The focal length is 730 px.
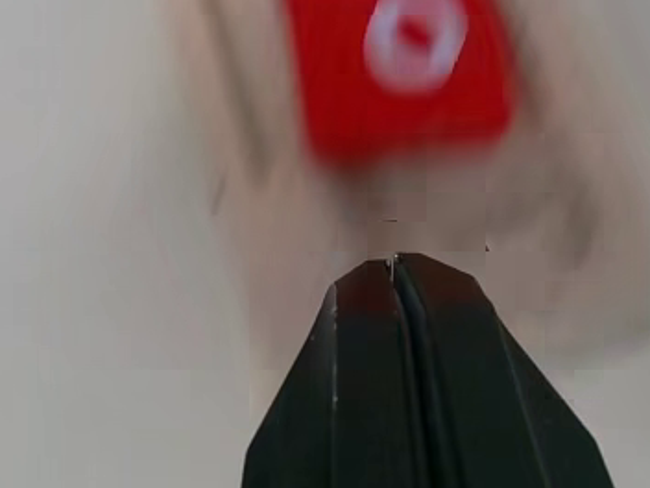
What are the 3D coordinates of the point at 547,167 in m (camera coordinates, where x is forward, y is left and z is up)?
(0.112, -0.035, 0.012)

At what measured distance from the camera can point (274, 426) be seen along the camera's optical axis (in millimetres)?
68

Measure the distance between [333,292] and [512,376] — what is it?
2.4 centimetres

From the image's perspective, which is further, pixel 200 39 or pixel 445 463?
pixel 200 39

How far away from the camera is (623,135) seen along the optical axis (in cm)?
11.0

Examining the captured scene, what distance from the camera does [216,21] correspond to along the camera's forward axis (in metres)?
0.128

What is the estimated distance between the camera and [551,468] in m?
0.061

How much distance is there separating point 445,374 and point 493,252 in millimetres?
50

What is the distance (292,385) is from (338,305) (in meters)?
0.011

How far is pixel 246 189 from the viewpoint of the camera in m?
0.121

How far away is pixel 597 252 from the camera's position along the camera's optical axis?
10.9cm

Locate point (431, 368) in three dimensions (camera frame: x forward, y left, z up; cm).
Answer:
(6.7, -1.0, -1.2)

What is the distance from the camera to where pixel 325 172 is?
11.9 cm

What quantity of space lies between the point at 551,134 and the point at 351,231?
35 mm

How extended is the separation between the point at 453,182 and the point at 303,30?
35 millimetres

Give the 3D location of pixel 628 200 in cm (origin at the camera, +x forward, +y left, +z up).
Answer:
(10.9, -4.6, 0.7)

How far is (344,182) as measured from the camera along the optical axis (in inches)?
4.65

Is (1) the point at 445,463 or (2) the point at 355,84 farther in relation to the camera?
(2) the point at 355,84

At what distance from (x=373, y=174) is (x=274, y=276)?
0.075ft

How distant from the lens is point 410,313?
0.250 ft
